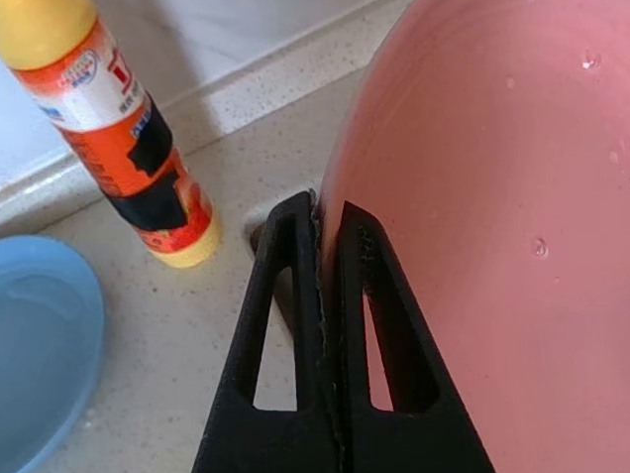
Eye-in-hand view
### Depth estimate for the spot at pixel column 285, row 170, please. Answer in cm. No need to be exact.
50cm.

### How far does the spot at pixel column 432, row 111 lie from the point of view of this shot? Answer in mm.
171mm.

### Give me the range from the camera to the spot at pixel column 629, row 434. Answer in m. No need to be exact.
0.21m.

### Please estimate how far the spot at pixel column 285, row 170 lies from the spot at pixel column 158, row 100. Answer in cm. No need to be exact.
11cm.

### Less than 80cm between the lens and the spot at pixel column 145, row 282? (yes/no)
Yes.

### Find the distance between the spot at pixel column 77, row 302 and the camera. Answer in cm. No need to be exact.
46cm.

